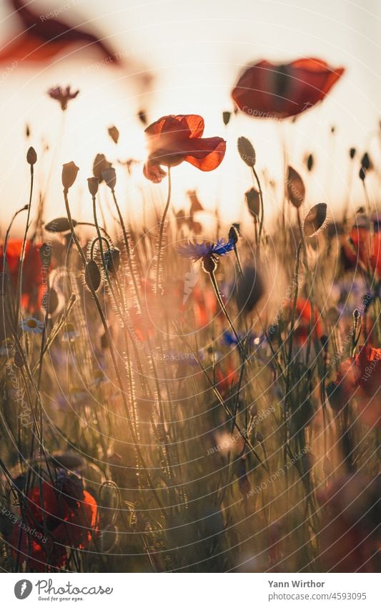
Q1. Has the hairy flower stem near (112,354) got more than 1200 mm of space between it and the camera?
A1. No.

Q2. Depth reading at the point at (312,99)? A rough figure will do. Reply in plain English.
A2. 536 mm or so.

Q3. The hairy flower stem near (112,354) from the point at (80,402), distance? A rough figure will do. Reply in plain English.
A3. I'd say 32 mm.

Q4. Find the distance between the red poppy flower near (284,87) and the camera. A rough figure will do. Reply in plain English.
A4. Somewhere near 533 mm.

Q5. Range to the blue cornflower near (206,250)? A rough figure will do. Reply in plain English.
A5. 527 mm or so.

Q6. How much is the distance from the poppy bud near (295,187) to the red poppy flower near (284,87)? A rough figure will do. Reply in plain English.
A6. I'd say 56 mm.

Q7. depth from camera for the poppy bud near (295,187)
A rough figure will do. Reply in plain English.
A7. I'd estimate 533 mm.

